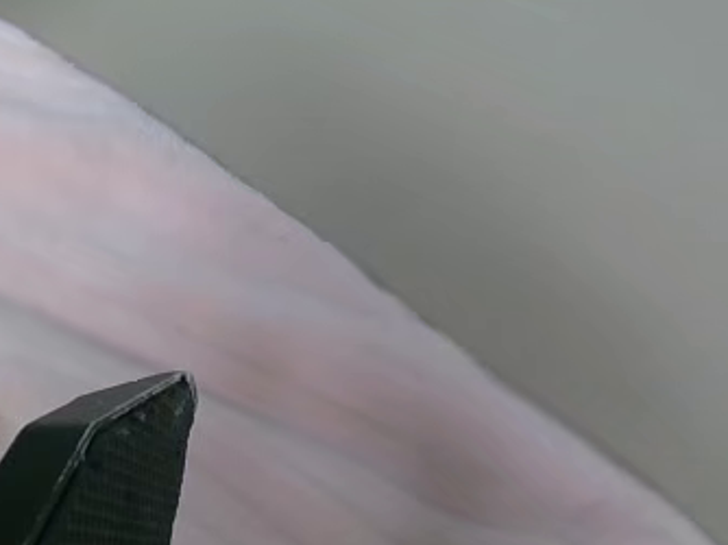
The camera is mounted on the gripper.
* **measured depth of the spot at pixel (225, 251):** 21.8 centimetres
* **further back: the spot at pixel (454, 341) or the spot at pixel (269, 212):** the spot at pixel (269, 212)
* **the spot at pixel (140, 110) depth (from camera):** 25.0 centimetres
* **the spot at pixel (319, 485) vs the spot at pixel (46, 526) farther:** the spot at pixel (319, 485)
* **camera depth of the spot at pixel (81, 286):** 21.2 centimetres
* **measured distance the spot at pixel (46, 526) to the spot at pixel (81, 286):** 15.3 centimetres
